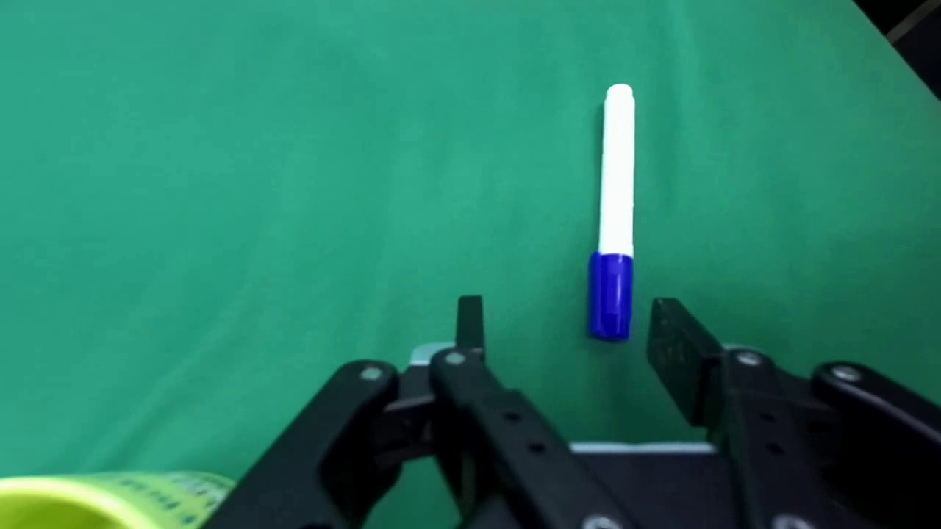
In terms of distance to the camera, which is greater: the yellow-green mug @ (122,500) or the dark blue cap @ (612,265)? dark blue cap
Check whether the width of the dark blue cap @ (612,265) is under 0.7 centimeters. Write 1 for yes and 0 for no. 0
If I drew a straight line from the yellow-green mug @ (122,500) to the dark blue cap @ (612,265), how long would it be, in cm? 19
